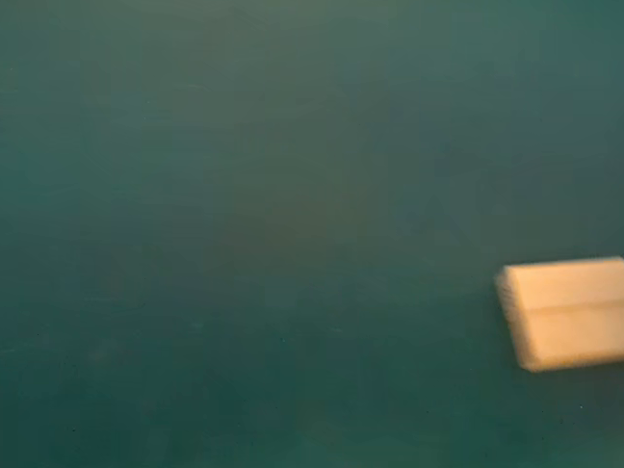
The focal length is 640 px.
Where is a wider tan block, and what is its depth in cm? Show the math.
Pixel: (577, 314)
Endpoints: (573, 261), (586, 365)
Size in pixels = √((586 - 573)² + (365 - 261)²) = 105 px
Real size ≈ 5.3 cm
Distance = focal length × real size / size in pixels = 640 × 5.3 / 105 = 32.3 cm
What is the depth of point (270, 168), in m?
0.351
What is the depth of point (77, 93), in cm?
34.1
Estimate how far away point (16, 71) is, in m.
0.338
